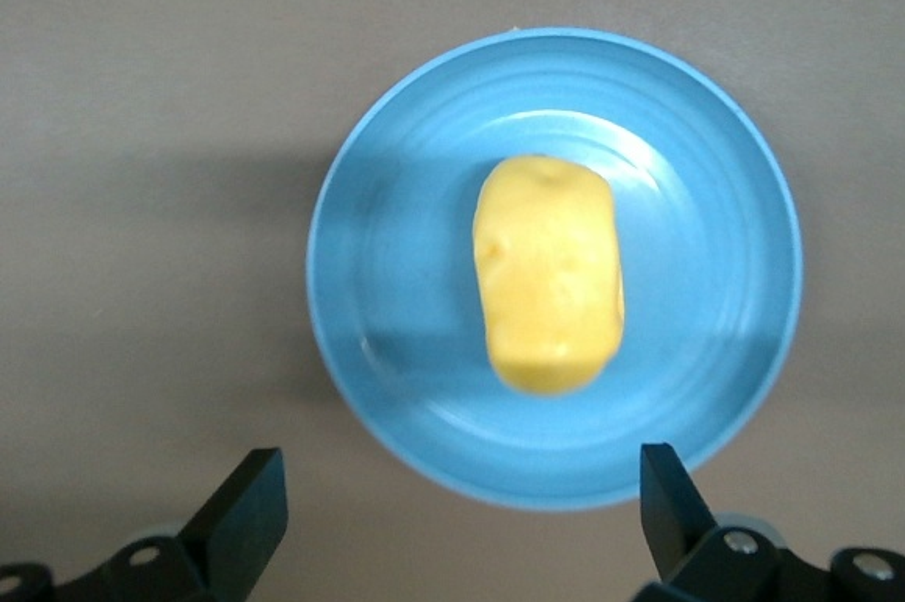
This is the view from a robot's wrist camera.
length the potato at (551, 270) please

~89 millimetres

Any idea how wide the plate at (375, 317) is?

~196 millimetres

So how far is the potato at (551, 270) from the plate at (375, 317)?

~88 millimetres

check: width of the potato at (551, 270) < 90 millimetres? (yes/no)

yes

